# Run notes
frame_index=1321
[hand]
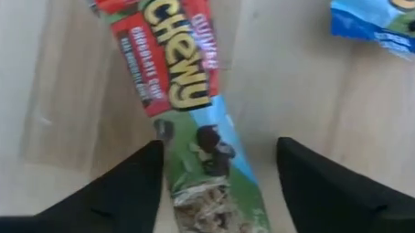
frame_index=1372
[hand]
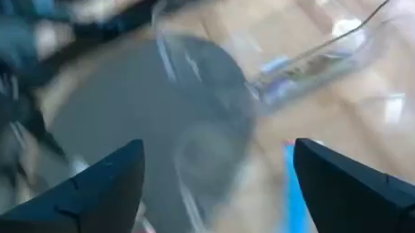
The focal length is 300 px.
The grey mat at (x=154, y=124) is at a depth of 43.3cm.
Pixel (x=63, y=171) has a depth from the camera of 45.6cm.
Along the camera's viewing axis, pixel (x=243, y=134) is 37.6cm out.
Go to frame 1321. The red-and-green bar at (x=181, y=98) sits 8.0cm from the camera.
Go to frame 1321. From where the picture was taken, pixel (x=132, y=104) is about 9.9cm away.
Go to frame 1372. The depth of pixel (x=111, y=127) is 46.1cm.
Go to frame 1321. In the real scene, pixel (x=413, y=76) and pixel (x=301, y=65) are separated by 3.8cm, point to point.
